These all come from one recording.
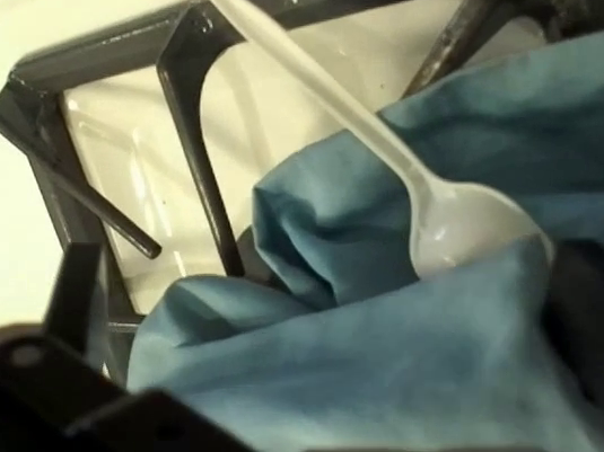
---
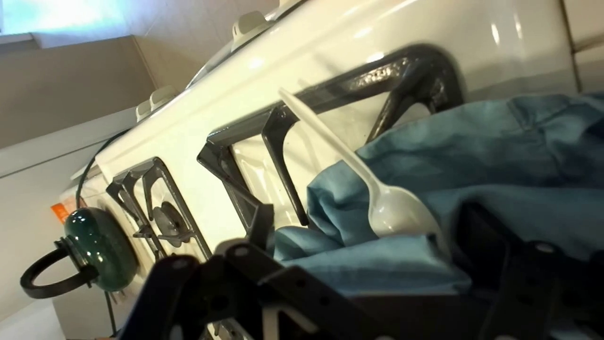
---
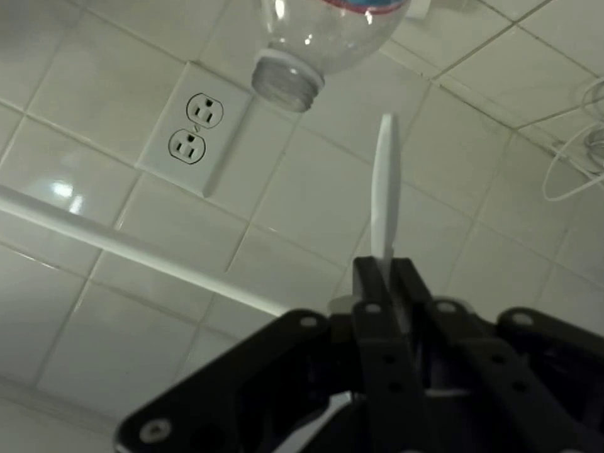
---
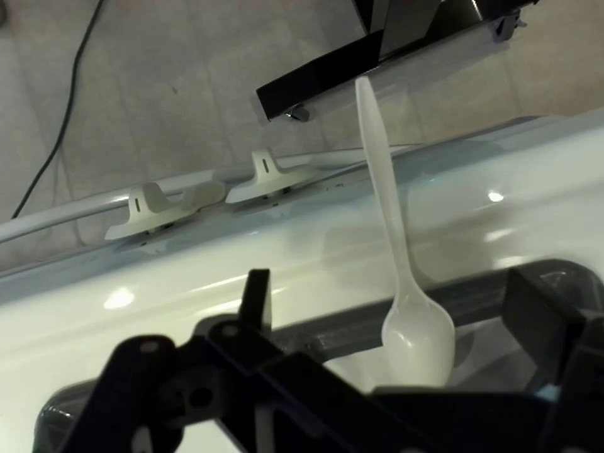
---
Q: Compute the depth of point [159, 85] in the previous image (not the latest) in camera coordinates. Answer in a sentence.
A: The camera is separated from point [159, 85] in the previous image (not the latest) by 43.4 centimeters.
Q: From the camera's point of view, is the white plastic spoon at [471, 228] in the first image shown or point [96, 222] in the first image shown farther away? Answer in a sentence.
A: Given point [96, 222] in the first image shown and the white plastic spoon at [471, 228] in the first image shown, the farther one from the lens is point [96, 222] in the first image shown.
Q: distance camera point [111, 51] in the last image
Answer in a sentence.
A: As far as I can tell, point [111, 51] in the last image is 124.2 centimeters from the camera.
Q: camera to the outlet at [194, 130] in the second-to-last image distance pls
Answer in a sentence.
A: The estimated depth of the outlet at [194, 130] in the second-to-last image from the camera is 43.9 centimeters.
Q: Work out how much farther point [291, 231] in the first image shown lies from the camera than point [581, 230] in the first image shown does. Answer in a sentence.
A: Subtracting the depth of point [581, 230] in the first image shown from that of point [291, 231] in the first image shown gives 6.4 centimeters.
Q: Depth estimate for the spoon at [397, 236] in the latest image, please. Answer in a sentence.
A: Looking through the camera, the spoon at [397, 236] in the latest image is about 19.7 centimeters away.
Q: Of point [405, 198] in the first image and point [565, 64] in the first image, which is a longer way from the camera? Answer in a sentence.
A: Of point [405, 198] in the first image and point [565, 64] in the first image, the camera is farther from point [405, 198] in the first image.
